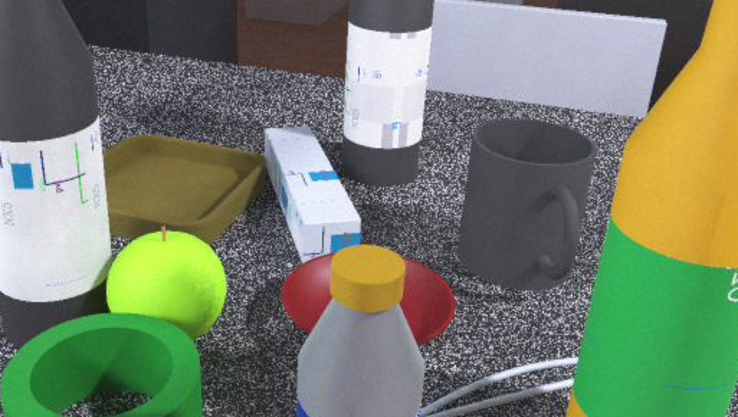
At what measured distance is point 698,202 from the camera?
35.4 centimetres

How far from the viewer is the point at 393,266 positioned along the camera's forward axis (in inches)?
12.65

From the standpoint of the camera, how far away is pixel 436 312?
55.6 cm

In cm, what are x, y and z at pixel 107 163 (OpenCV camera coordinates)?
(-24.9, -4.3, 73.3)

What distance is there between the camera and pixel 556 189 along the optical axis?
1.863 ft

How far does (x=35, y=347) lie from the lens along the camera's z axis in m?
0.438

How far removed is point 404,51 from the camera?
696 mm

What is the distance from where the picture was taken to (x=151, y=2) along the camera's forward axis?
1.424 m

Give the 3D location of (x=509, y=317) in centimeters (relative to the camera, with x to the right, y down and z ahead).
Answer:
(10.0, 7.8, 58.1)

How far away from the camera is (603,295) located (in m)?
0.410
